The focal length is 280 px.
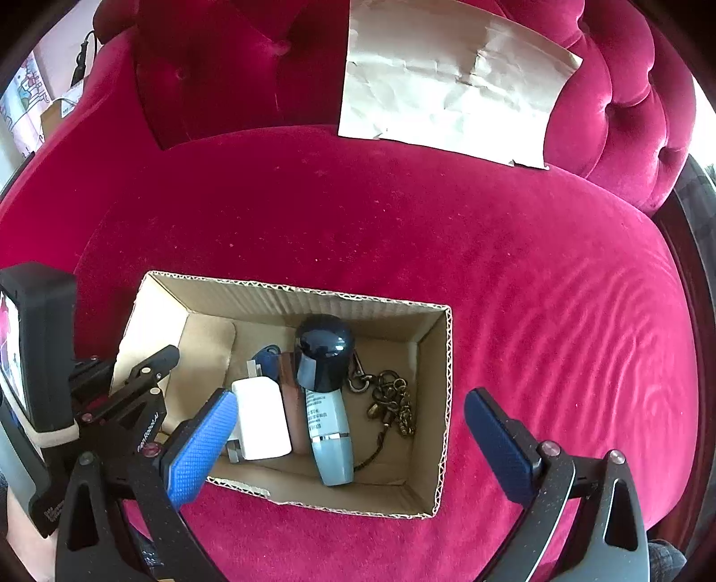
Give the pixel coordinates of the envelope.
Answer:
(448,81)

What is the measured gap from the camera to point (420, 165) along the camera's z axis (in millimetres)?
286

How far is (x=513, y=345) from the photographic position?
0.206m

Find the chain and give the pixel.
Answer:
(394, 402)

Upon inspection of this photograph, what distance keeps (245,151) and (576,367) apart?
1.534 ft

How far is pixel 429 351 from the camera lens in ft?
0.576

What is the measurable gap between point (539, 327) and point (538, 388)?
0.056m

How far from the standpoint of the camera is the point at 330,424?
0.526 feet

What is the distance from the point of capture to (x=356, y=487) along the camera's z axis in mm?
154

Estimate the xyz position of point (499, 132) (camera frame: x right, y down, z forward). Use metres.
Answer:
(0.206, -0.250, 0.287)

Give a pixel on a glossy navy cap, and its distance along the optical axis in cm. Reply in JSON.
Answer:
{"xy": [325, 350], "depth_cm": 15.6}

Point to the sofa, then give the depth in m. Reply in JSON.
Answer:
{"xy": [492, 269], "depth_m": 0.233}

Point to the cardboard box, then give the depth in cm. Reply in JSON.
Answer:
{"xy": [436, 357], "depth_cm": 15.9}

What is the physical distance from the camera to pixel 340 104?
0.962ft

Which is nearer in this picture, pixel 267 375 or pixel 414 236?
pixel 267 375

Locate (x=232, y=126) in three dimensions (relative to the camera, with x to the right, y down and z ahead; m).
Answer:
(-0.201, -0.305, 0.350)

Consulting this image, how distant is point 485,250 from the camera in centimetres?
24.1

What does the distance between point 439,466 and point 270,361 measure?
13.5 centimetres

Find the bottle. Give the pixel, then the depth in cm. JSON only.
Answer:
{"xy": [329, 429], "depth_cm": 15.9}

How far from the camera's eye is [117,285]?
0.230m

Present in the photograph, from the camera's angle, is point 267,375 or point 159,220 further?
point 159,220

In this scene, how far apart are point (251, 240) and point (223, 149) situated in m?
0.202

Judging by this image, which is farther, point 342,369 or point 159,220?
point 159,220
